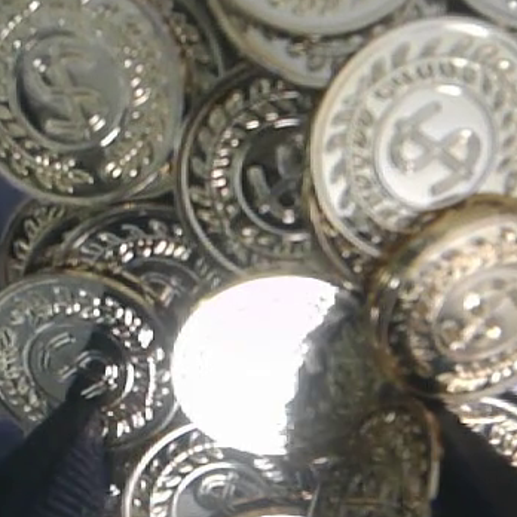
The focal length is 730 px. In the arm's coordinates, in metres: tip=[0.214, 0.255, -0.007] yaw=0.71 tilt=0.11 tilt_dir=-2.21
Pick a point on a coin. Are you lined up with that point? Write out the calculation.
Coin: pixel (70, 72)
Spot straight below the gripper: (253, 457)
Gap right in the picture ≈ -0.029 m
Gap up in the picture ≈ 0.060 m
Picture right, in the arm's axes = (cos(yaw), sin(yaw)) = (cos(0.71), sin(0.71)) = (0.758, 0.652)
Picture up, in the arm's axes = (-sin(yaw), cos(yaw)) = (-0.652, 0.758)
Move = gap right · picture right + gap up · picture up = -0.029 · (0.758, 0.652) + 0.060 · (-0.652, 0.758) = (-0.061, 0.027) m
Goal = tip + move = (0.214, 0.255) + (-0.061, 0.027) = (0.153, 0.282) m
Length of the move = √((-0.061)² + 0.027²) = 0.067 m
Lined up (within 0.02 m)? 0.067 ≥ 0.02, so no
